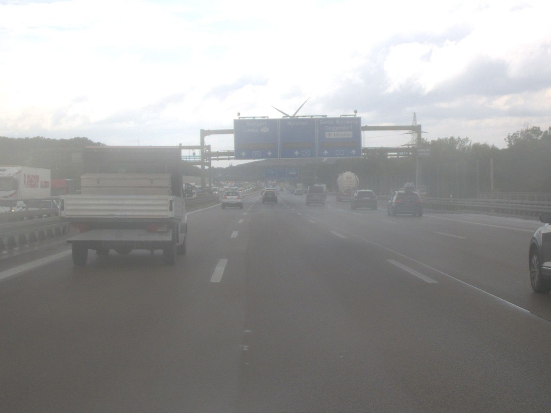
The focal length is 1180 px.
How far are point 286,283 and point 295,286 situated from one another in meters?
1.11

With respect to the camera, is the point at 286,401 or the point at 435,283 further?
the point at 435,283

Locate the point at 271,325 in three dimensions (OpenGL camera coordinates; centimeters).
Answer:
(-4, -128, -1281)

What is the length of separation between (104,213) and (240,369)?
10406 mm

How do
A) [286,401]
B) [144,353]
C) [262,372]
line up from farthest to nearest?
[144,353] → [262,372] → [286,401]

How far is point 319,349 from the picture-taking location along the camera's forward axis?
1102cm

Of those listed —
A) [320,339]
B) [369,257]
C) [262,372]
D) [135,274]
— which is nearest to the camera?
[262,372]

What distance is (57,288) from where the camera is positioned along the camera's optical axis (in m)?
17.1

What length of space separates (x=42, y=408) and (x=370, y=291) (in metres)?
9.67

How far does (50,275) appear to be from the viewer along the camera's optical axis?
19.5 m

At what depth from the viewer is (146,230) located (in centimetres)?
2010

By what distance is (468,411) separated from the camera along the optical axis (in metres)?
7.99

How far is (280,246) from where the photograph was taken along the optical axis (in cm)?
2967

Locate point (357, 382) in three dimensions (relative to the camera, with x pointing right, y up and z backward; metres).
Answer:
(0.64, -1.36, -9.23)

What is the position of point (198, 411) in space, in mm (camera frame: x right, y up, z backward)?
(-517, -1367, -7902)

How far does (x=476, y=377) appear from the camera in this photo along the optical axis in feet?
31.4

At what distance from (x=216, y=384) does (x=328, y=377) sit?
0.95 m

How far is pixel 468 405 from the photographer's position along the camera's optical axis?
833cm

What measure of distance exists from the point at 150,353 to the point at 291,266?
11811 millimetres

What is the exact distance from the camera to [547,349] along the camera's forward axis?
36.9 feet

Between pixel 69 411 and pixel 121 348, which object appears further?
pixel 121 348

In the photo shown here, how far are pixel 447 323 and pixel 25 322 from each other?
4741 millimetres

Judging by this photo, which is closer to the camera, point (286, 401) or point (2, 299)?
point (286, 401)
